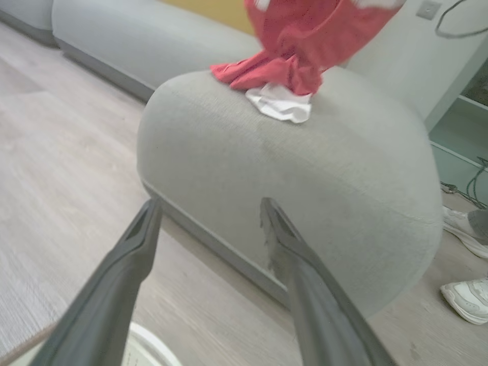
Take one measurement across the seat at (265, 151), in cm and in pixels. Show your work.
Physical span: about 54.7 cm
Endpoints: (164, 82), (429, 263)
Span in pixels = sqrt((429 - 164)^2 + (263 - 82)^2) = 321 px
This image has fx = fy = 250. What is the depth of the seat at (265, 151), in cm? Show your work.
Depth = focal length * physical span / span in pixels = 250 * 54.7 / 321 = 42.6 cm
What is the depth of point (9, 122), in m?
0.83
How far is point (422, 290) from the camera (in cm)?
69.7
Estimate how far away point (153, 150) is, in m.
0.53
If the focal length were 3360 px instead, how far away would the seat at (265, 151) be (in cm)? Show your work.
Depth = focal length * physical span / span in pixels = 3360 * 54.7 / 321 = 572.6 cm
